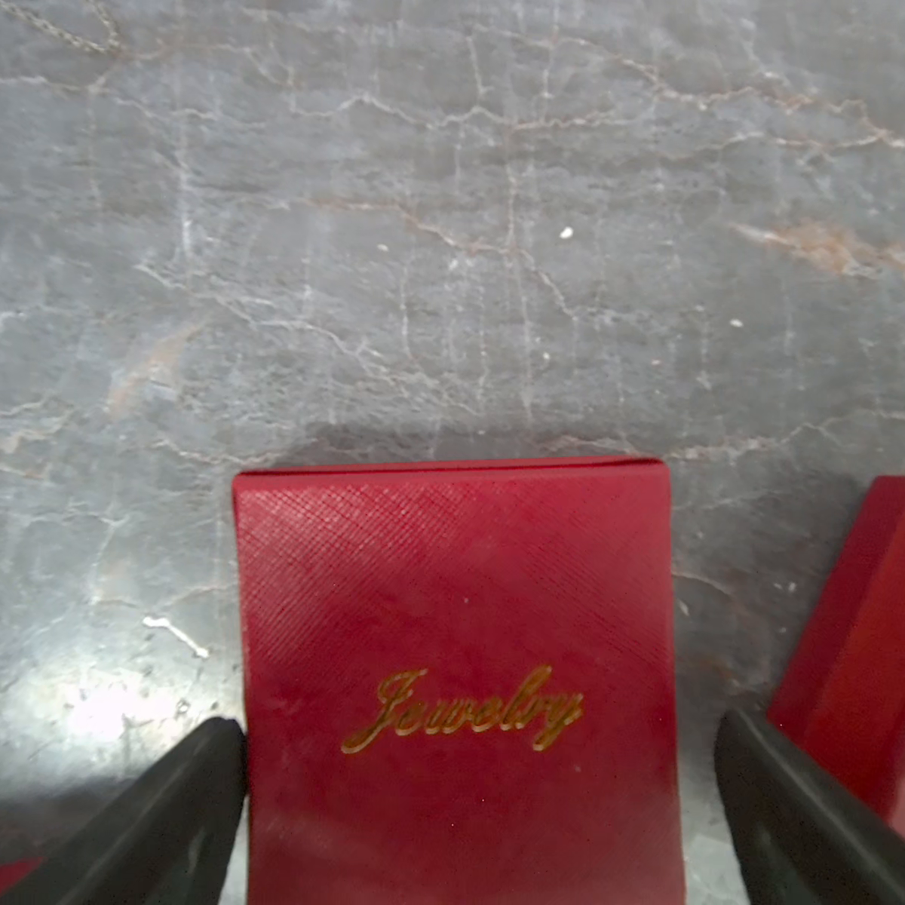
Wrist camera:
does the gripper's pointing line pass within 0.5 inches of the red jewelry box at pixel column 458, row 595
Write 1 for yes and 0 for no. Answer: 0
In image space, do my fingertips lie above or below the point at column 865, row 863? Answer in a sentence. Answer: In the 2D image, the fingertips are above the point at column 865, row 863.
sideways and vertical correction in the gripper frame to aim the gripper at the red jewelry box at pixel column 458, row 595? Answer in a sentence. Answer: The in-plane displacement from the gripper axis to the red jewelry box at pixel column 458, row 595 amounts to 5 millimeters left and 26 millimeters up.
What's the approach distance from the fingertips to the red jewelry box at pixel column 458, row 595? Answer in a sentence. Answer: Along where the gripper points, the separation between its tips and the red jewelry box at pixel column 458, row 595 is 8 millimeters.
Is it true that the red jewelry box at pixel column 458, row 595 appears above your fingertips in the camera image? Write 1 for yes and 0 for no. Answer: 1.
